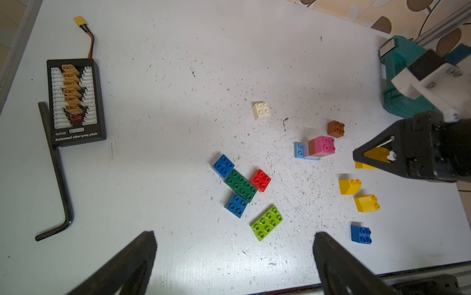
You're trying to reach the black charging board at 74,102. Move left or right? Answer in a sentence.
Relative to my fingers, the black charging board at 74,102 is on my left.
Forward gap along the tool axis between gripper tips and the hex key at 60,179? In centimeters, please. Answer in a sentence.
The gripper's remaining advance to be level with the hex key at 60,179 is 14.7 centimeters.
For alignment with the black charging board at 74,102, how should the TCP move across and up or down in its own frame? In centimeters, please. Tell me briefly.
Shift 26.9 centimeters left and 2.7 centimeters up.
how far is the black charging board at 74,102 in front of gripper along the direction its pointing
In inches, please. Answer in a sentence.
The approach depth from the fingertips to the black charging board at 74,102 is about 8.5 inches.
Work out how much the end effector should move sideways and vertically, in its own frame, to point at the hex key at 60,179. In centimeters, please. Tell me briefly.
The gripper should go 27.6 centimeters left and 7.1 centimeters down.
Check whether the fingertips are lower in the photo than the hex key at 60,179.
Yes.
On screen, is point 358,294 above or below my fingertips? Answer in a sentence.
Point 358,294 appears below the fingertips in the picture.
